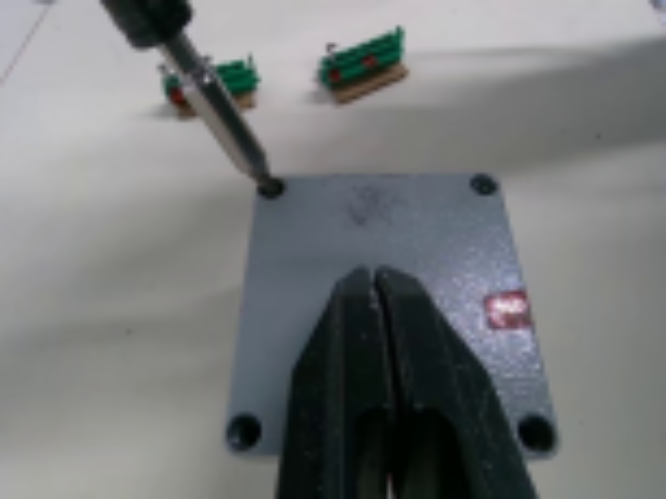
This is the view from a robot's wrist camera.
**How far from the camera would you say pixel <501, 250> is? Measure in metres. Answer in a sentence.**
Pixel <501, 250> lies at roughly 0.106m from the camera.

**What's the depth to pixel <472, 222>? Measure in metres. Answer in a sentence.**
The camera depth at pixel <472, 222> is 0.110m.

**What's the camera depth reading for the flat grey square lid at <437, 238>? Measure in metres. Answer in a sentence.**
The distance from the camera to the flat grey square lid at <437, 238> is 0.107m.

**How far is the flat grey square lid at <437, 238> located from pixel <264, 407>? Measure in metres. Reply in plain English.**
Straight-line distance, the flat grey square lid at <437, 238> to pixel <264, 407>: 0.059m.

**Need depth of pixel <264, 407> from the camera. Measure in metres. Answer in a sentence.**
Seen from the camera, pixel <264, 407> lies at a depth of 0.086m.

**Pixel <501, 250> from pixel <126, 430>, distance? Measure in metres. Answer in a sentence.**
Pixel <501, 250> and pixel <126, 430> are 0.133m apart.

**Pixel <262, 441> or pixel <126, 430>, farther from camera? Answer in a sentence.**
Of pixel <262, 441> and pixel <126, 430>, the more distant from the viewpoint is pixel <126, 430>.

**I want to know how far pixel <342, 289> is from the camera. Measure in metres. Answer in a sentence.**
Seen from the camera, pixel <342, 289> lies at a depth of 0.088m.

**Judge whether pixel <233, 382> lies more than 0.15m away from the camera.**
No

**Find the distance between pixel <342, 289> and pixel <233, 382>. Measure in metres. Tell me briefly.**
Straight-line distance, pixel <342, 289> to pixel <233, 382>: 0.032m.

